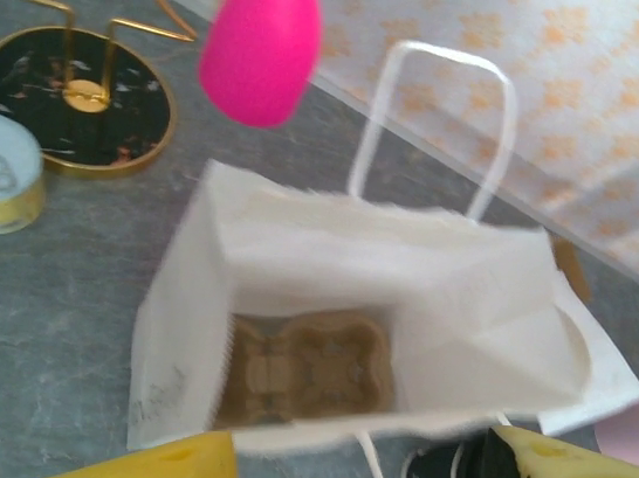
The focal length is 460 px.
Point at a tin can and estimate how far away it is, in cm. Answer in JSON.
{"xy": [13, 163], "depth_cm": 34.3}
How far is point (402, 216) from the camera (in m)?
0.266
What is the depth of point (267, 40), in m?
0.304
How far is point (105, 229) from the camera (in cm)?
41.8
